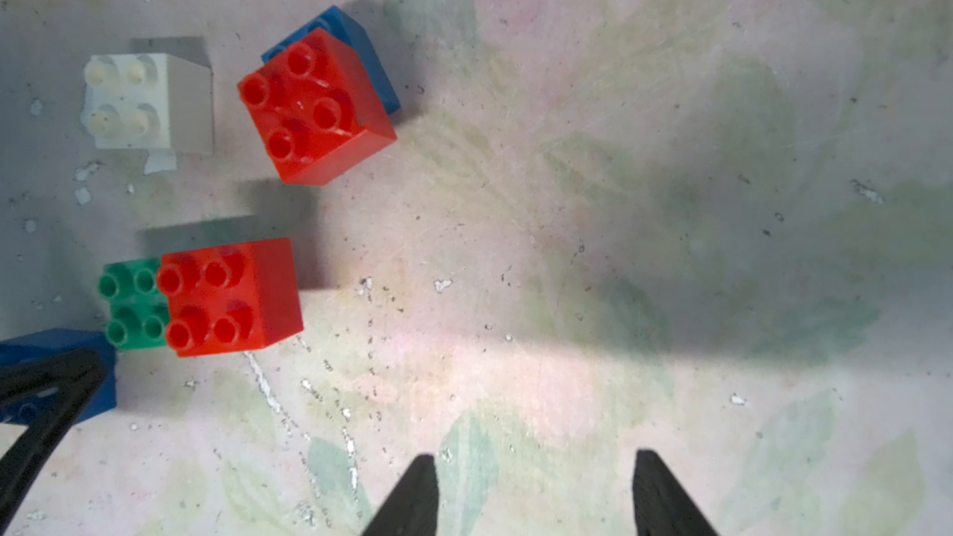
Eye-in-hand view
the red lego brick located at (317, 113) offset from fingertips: left: 6.0 cm / up: 6.1 cm / forward: 5.9 cm
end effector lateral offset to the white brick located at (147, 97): left: 13.9 cm
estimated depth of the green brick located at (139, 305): 15.9 cm
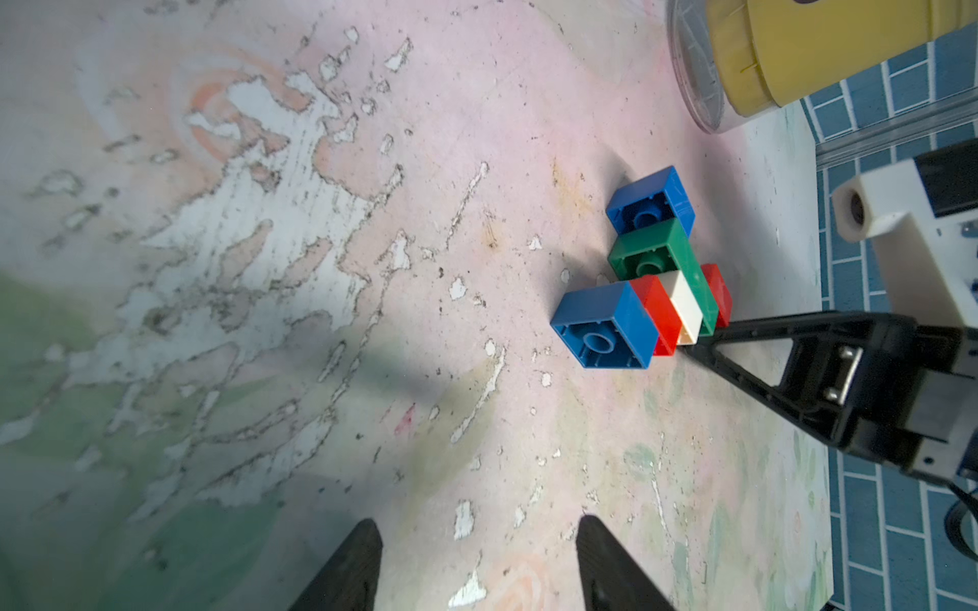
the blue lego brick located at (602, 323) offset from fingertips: right: 5.3 cm / up: 2.3 cm / forward: 6.9 cm
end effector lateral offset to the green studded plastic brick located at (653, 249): right: 8.8 cm
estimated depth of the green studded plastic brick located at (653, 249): 17.2 cm
